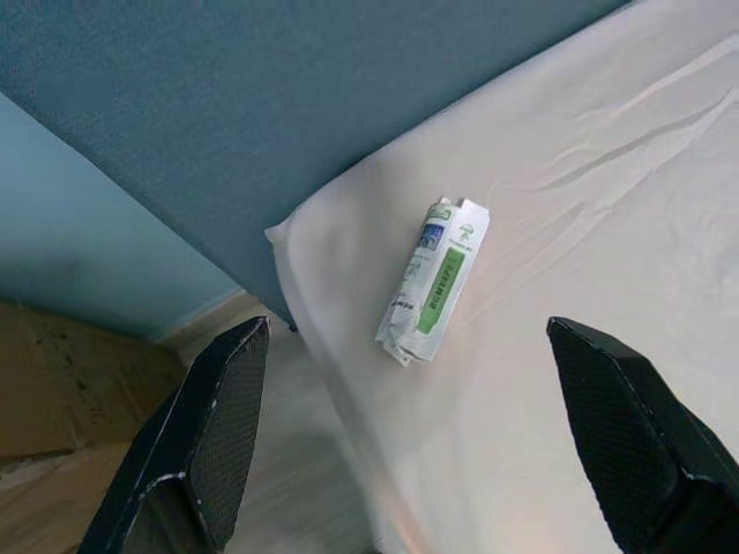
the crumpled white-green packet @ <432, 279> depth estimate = 0.351 m
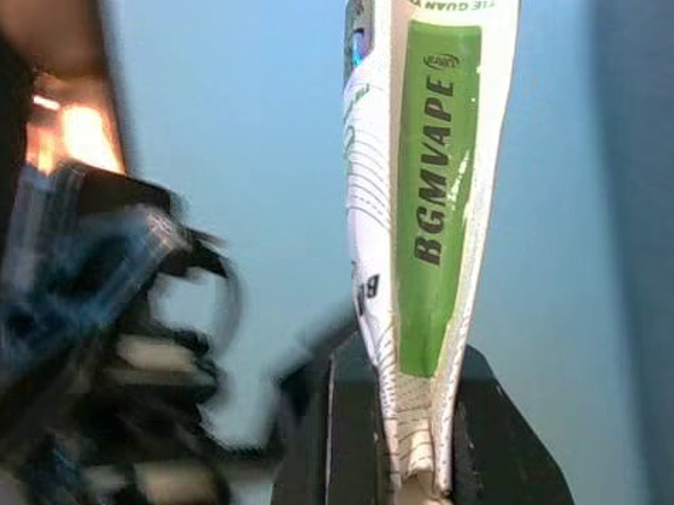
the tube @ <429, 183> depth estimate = 0.085 m
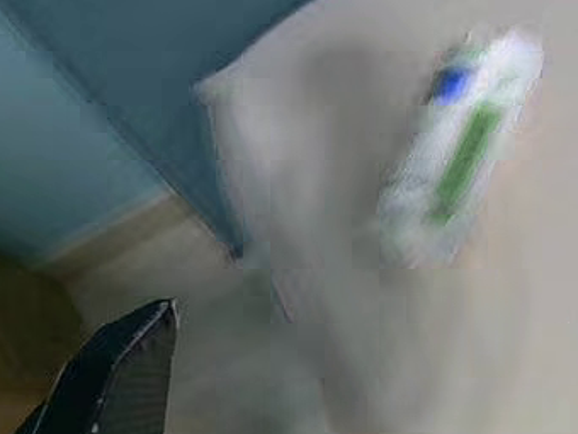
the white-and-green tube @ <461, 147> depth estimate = 0.358 m
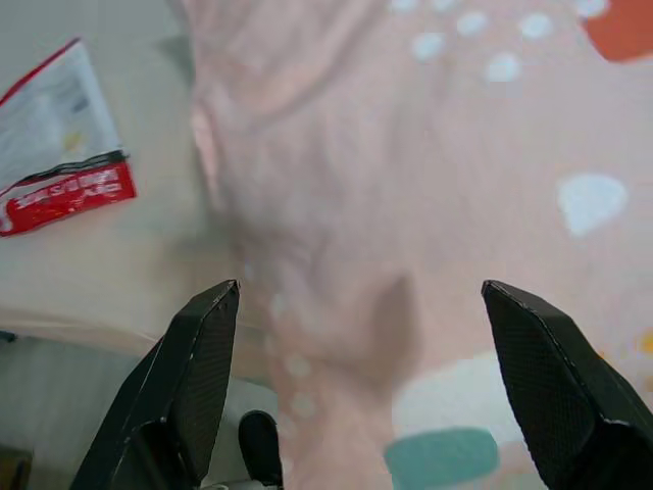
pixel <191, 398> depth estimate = 0.075 m
